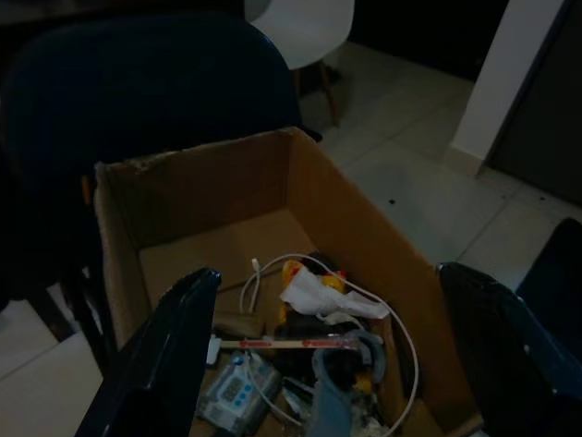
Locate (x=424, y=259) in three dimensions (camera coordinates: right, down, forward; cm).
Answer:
(14.6, 4.5, 40.9)

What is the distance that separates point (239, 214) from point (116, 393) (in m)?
0.608

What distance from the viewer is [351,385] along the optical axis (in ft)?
1.407

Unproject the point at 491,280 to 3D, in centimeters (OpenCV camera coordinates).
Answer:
(4.8, 1.5, 8.9)

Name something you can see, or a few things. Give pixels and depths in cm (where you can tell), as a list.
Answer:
- small grey gadget (236, 389): 44.1 cm
- white crumpled scrap (313, 294): 48.7 cm
- white cable (256, 269)

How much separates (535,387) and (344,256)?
49.3cm

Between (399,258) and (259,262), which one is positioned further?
(259,262)

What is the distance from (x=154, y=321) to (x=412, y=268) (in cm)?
38.7

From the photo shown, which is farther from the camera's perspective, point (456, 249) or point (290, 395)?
point (456, 249)

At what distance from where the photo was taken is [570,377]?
0.209 feet

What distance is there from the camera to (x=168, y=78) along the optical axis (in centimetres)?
52.6

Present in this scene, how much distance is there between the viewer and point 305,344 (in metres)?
0.443

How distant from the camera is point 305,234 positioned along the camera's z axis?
2.161 feet

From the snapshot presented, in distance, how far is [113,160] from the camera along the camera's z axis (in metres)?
0.520

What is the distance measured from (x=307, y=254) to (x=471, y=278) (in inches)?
21.02

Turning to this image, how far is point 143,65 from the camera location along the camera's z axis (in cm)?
51.0

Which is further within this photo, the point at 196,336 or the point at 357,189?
the point at 357,189

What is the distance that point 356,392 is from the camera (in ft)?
1.406
